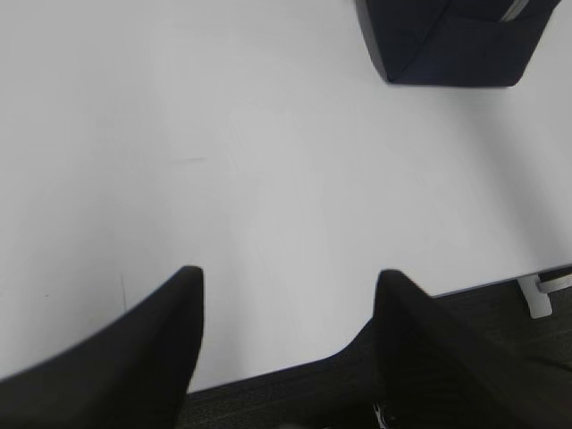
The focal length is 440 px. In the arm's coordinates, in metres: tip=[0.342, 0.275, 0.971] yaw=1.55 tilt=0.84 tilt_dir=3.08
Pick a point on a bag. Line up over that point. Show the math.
Bag: pixel (433, 42)
Spot straight below the gripper: (263, 413)
Error right in the image ≈ 0.128 m
Error up in the image ≈ 0.268 m
Image right, in the arm's axes = (cos(yaw), sin(yaw)) = (cos(1.55), sin(1.55)) = (0.021, 1.000)
Image up, in the arm's axes = (-sin(yaw), cos(yaw)) = (-1.000, 0.021)
Move = error right × image right + error up × image up = 0.128 × (0.021, 1.000) + 0.268 × (-1.000, 0.021) = (-0.265, 0.134) m
Target = tip + move = (0.342, 0.275) + (-0.265, 0.134) = (0.077, 0.409) m
Length of the move = √((-0.265)² + 0.134²) = 0.297 m
Lined up before moving (within 0.02 m)? 0.297 ≥ 0.02, so no
